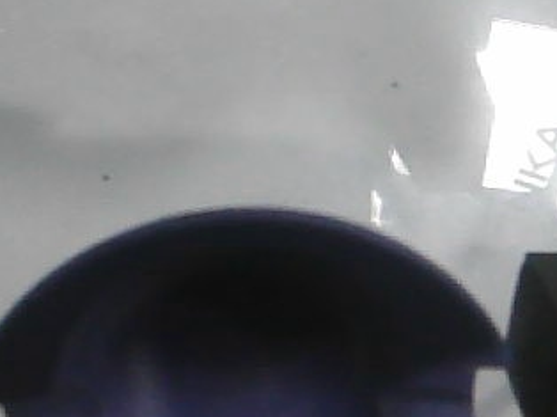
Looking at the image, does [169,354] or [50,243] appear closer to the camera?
[169,354]

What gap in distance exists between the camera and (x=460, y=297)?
8.9 centimetres

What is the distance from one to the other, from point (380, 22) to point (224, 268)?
5.9cm

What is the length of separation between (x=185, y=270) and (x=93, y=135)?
0.181 ft

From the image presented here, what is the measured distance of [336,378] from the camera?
104 mm

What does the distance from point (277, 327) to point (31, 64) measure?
6.2 cm

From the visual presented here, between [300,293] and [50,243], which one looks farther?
[50,243]

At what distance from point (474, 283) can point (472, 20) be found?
0.164 feet

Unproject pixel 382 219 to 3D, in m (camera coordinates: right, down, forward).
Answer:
(0.018, 0.002, 0.154)

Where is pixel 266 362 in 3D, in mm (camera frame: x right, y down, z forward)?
(-1, 18, 103)

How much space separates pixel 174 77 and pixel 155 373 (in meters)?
0.054

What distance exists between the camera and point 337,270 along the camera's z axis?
0.091 meters

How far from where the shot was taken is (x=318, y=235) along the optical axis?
86 mm

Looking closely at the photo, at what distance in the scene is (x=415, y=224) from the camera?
0.155 m

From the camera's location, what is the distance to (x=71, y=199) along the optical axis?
146mm

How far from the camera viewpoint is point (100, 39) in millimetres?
133

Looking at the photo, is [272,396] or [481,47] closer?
[272,396]

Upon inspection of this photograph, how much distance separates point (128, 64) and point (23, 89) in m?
0.017

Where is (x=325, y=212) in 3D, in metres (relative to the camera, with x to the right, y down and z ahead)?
(0.008, 0.001, 0.152)

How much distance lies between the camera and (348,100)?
14.2 cm

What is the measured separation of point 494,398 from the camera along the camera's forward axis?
17.5cm
